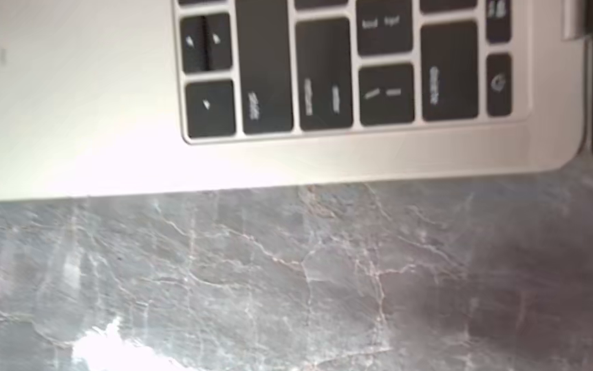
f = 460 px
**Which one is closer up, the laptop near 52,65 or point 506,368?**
point 506,368

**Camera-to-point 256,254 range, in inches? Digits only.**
6.3

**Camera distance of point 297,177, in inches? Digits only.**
5.8

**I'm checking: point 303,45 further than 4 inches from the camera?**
yes

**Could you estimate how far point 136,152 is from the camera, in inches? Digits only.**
6.3

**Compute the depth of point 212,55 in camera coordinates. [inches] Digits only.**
6.1

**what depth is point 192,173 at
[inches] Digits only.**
6.1

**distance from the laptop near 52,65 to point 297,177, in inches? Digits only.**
3.5

